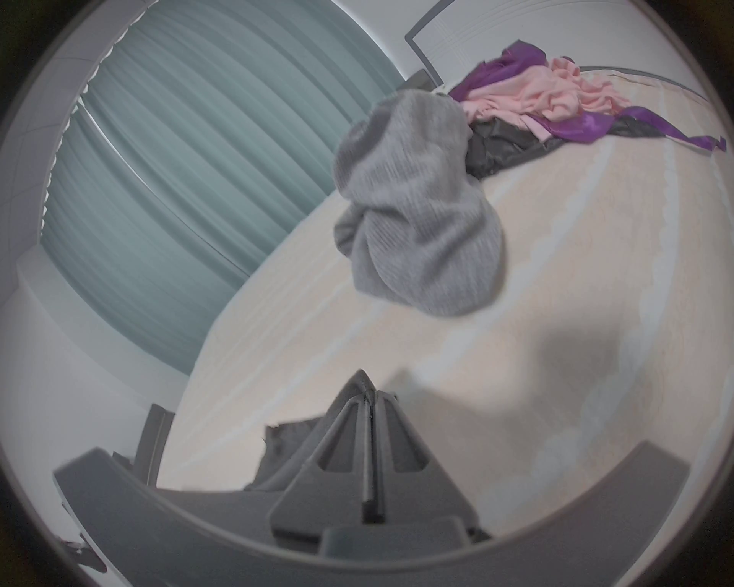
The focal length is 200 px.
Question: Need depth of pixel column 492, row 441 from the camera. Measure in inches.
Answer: Pixel column 492, row 441 sits about 2.7 inches away.

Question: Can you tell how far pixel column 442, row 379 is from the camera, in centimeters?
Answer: It's 10.2 centimeters away.

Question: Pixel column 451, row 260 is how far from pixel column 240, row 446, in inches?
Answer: Roughly 11.4 inches.

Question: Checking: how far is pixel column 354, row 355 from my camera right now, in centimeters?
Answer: Estimated at 15.6 centimeters.

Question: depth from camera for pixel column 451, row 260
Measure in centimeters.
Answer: That's 9.8 centimeters.

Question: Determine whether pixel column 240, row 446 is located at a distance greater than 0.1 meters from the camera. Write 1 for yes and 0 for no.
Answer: 1

